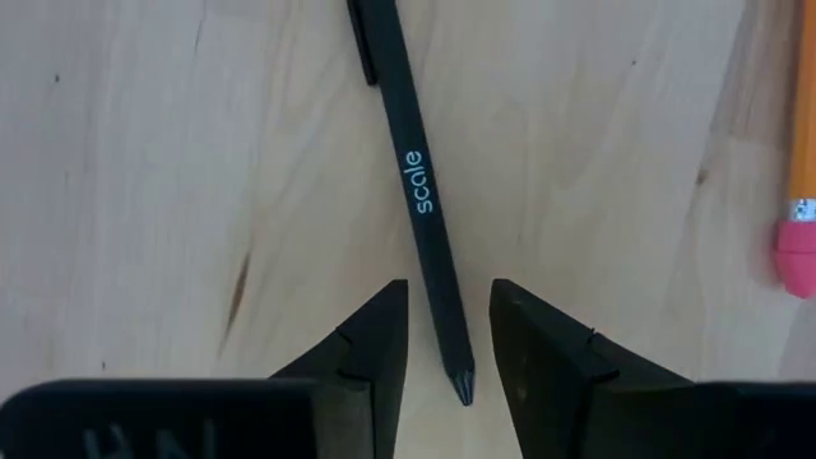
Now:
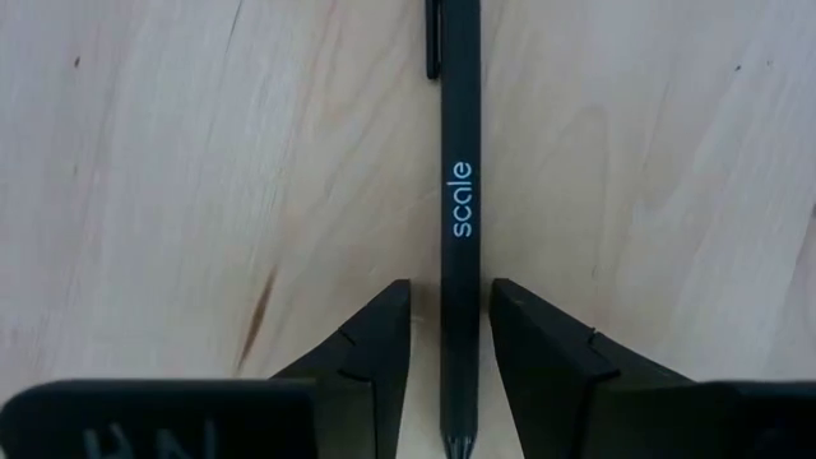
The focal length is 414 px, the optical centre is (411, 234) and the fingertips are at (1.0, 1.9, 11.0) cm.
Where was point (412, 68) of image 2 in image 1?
[354, 74]
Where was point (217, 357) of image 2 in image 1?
[204, 337]
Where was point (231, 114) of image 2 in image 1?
[204, 120]
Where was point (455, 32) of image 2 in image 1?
[387, 47]
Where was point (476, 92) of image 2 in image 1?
[407, 94]
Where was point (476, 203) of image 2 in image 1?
[431, 184]
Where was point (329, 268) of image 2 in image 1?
[297, 247]
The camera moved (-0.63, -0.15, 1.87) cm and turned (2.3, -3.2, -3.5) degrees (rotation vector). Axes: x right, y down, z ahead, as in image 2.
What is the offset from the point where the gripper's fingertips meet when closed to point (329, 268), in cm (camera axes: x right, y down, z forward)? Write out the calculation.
Match in image 1: (297, 247)
Lens distortion: small
Without the rotation = (297, 247) rotated by (-2.3, 3.2, 3.5) degrees = (320, 257)
Disparity in y = 257 − 268 = -11 px
Pixels from centre = 257 − 234 = 23 px
Depth = (focal length × move down − pixels from centre × move ahead) ÷ disparity = (414 × (-0.15) − 23 × 1.87) ÷ (-11) = (-62.1 − 43.01) ÷ (-11) = -105.11 ÷ (-11) = 9.6 cm
Right of the camera = (x − centre x) × depth ÷ focal length = (329 − 411) × 9.6 ÷ 414 = -1.9 cm
Down from the camera = (y − centre y) × depth ÷ focal length = (268 − 234) × 9.6 ÷ 414 = 0.8 cm
From the fingertips = (right, down, depth) − fingertips = (-1.9, 0.8, 9.6) − (1.0, 1.9, 11.0) = (-2.9, -1.1, -1.4) cm
Between the fingers? maybe
